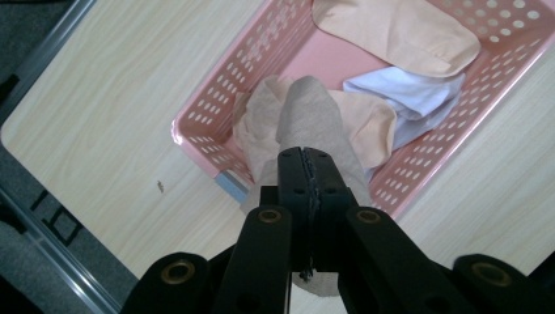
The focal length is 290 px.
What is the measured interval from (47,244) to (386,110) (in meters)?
1.292

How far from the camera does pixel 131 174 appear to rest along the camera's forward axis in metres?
0.359

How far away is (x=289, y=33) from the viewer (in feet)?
1.071

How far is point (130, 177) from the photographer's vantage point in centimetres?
35.9

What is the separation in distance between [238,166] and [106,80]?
211 millimetres

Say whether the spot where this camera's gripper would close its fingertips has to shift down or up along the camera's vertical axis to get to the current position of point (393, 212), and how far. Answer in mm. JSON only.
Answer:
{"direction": "down", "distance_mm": 41}

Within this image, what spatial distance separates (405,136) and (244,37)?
19.9 cm

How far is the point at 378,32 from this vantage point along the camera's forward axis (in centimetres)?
31.6

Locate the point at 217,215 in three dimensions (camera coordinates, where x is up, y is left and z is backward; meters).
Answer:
(-0.071, 0.073, -0.349)

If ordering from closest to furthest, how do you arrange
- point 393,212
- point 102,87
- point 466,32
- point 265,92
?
point 393,212 → point 265,92 → point 466,32 → point 102,87

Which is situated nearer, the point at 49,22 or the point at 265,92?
the point at 265,92

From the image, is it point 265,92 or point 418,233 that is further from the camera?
point 418,233

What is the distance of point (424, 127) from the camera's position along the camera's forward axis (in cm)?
29.9

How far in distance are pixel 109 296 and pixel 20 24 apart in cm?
106.7

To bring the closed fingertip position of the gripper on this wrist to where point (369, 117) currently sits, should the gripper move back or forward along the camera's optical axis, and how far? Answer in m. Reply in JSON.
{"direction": "forward", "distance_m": 0.183}

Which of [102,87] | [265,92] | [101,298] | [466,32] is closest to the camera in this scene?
[265,92]

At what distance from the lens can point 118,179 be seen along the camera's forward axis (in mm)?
361

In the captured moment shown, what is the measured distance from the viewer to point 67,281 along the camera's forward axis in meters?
1.051

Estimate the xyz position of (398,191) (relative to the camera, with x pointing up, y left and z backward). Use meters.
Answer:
(-0.032, -0.113, -0.266)

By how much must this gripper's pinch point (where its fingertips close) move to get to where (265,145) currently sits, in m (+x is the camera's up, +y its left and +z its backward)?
(0.019, 0.023, -0.184)

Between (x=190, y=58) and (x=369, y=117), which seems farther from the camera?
(x=190, y=58)

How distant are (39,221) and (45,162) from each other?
0.932 meters

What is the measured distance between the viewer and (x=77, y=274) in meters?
1.046

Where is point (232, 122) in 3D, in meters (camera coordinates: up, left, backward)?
(0.042, 0.054, -0.339)

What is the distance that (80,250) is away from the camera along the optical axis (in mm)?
1043

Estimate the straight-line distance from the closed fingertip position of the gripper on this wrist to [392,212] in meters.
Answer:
0.166

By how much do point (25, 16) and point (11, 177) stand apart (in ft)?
1.990
